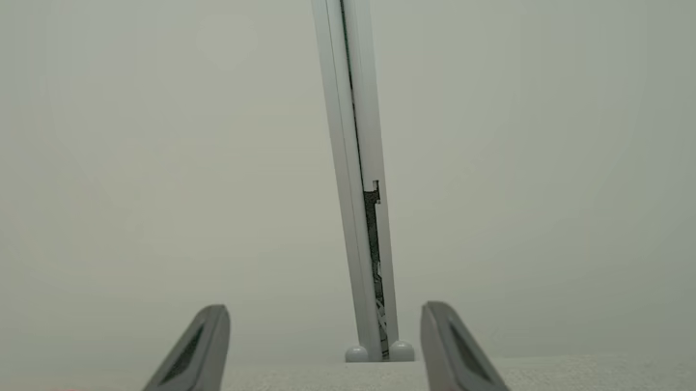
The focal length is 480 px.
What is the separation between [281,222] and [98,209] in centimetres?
29.3

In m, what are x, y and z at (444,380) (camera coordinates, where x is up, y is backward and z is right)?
(-0.034, -0.087, 0.018)

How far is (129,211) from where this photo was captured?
727 millimetres

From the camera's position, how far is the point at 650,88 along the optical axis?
628 mm

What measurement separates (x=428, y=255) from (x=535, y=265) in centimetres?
15.1

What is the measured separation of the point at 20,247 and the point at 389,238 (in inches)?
23.96

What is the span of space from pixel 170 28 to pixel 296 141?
0.232m

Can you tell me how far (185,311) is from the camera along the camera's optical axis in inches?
29.81

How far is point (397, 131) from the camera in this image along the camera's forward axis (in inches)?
26.50

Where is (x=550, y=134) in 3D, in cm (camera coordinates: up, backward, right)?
(7.9, -65.3, 26.6)

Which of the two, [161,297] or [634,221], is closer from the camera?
[634,221]

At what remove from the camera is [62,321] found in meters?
0.779

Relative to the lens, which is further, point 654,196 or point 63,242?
point 63,242

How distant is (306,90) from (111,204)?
0.354 m

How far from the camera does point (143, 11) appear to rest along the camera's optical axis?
0.661 m

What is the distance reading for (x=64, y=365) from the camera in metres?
0.799

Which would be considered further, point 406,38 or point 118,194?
point 118,194

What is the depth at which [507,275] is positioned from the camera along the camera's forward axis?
2.307 ft

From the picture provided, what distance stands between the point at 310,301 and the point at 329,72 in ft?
1.123

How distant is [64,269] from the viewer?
75.7cm

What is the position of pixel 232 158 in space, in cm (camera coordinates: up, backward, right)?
(5.3, -69.8, -16.9)
